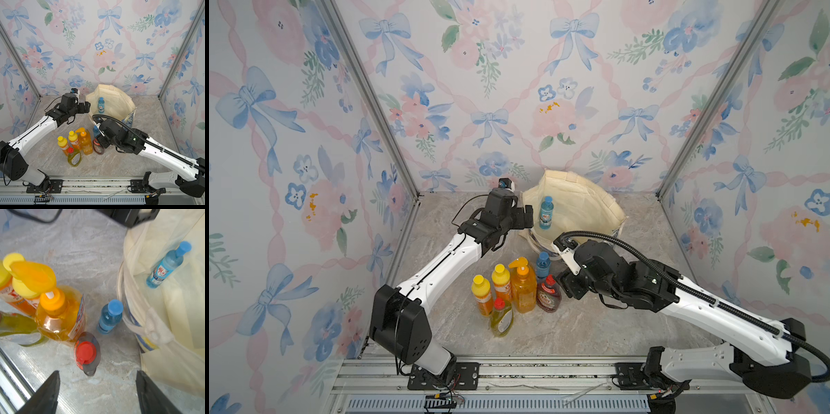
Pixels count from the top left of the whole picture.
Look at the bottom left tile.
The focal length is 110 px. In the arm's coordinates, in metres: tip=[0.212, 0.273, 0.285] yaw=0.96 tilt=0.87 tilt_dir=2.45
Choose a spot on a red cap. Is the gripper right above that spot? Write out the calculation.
Red cap: at (86, 352)
Spot straight below the gripper: (95, 370)
Gap right in the picture ≈ -0.015 m
Gap up in the picture ≈ 0.023 m
Picture right, in the arm's axes = (cos(yaw), sin(yaw)) = (cos(0.96), sin(0.96)) = (0.574, 0.819)
Picture up, in the arm's axes = (-sin(yaw), cos(yaw)) = (-0.819, 0.574)
Move = gap right · picture right + gap up · picture up = -0.015 · (0.574, 0.819) + 0.023 · (-0.819, 0.574) = (-0.027, 0.001) m
Target = tip + move = (0.212, 0.273) + (-0.027, 0.001) = (0.185, 0.274) m
Distance to move = √((-0.027)² + 0.001²) = 0.027 m
Lined up (within 0.02 m)? 0.027 ≥ 0.02, so no
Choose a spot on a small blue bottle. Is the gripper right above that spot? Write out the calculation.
Small blue bottle: at (168, 265)
Spot straight below the gripper: (95, 370)
Gap right in the picture ≈ 0.208 m
Gap up in the picture ≈ 0.261 m
Picture right, in the arm's axes = (cos(yaw), sin(yaw)) = (cos(0.96), sin(0.96)) = (0.574, 0.819)
Picture up, in the arm's axes = (-sin(yaw), cos(yaw)) = (-0.819, 0.574)
Move = gap right · picture right + gap up · picture up = 0.208 · (0.574, 0.819) + 0.261 · (-0.819, 0.574) = (-0.094, 0.320) m
Target = tip + move = (0.212, 0.273) + (-0.094, 0.320) = (0.118, 0.593) m
Distance to move = √((-0.094)² + 0.320²) = 0.334 m
Lined up (within 0.02 m)? 0.334 ≥ 0.02, so no
